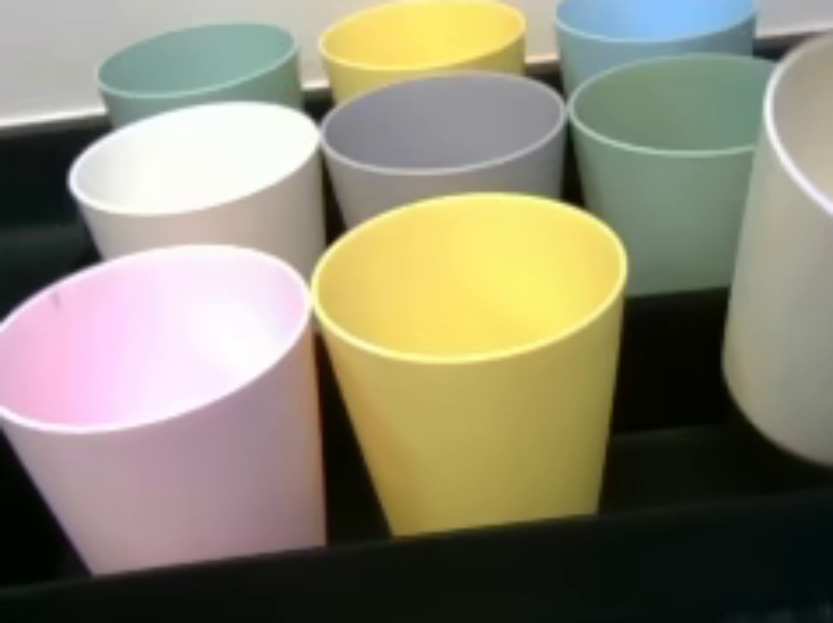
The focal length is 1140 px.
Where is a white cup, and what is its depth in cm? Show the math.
Location: (246, 155)
Endpoints: (71, 170), (319, 192)
Size in pixels = √((319 - 71)² + (192 - 170)²) = 249 px
Physical size ≈ 7.3 cm
Distance = focal length · physical size / size in pixels = 1140 · 7.3 / 249 = 33.4 cm
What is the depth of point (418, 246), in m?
0.282
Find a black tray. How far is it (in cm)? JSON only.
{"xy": [736, 530], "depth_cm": 25.8}
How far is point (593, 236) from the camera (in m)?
0.266
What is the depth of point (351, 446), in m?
0.311
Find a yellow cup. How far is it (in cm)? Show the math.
Location: (474, 285)
Endpoints: (460, 199), (499, 522)
Size in pixels = √((499 - 460)² + (522 - 199)²) = 325 px
Physical size ≈ 8.0 cm
Distance = focal length · physical size / size in pixels = 1140 · 8.0 / 325 = 28.1 cm
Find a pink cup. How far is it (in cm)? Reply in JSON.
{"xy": [145, 365], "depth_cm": 28.2}
